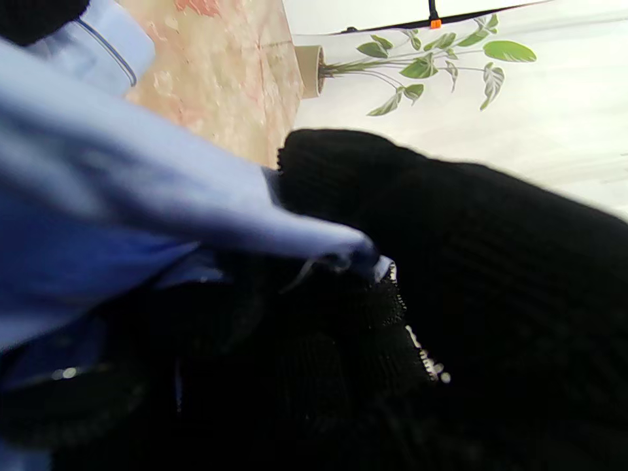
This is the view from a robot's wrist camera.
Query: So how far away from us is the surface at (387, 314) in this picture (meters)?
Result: 0.114 m
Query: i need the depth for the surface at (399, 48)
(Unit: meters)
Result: 0.811 m
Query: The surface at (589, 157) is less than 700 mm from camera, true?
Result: yes
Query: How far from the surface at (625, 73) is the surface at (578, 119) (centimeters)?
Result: 13.9 cm
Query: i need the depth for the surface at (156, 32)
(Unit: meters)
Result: 0.323 m
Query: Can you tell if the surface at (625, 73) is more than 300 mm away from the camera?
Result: yes
